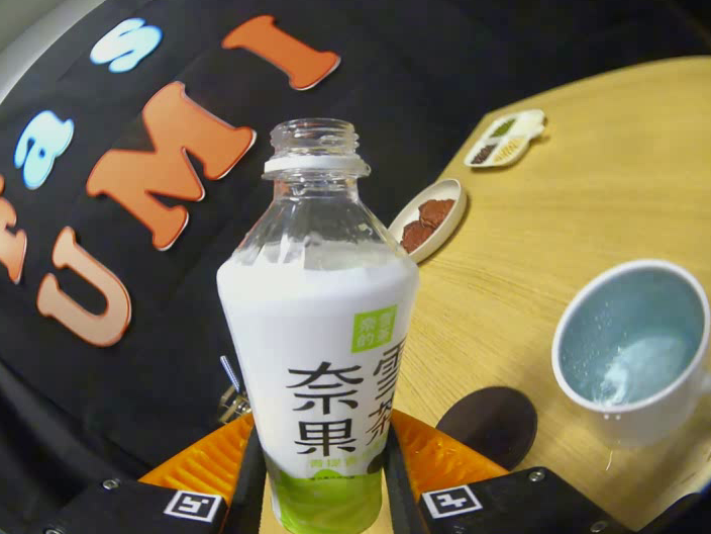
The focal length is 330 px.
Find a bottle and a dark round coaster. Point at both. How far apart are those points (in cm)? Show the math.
Bottle: pixel (319, 342), depth ≈ 7.9 cm
Dark round coaster: pixel (488, 424), depth ≈ 20.5 cm
Difference across the image ≈ 17.0 cm
Depth difference = 20.5 - 7.9 = 12.6 cm
Straight-line distance = √(difference across the image² + depth difference²) = √(17.0² + 12.6²) = 21.2 cm
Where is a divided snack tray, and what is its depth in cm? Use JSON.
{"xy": [506, 139], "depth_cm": 45.3}
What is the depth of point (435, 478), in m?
0.081
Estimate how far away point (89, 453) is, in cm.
55.9
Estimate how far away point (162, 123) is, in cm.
58.8
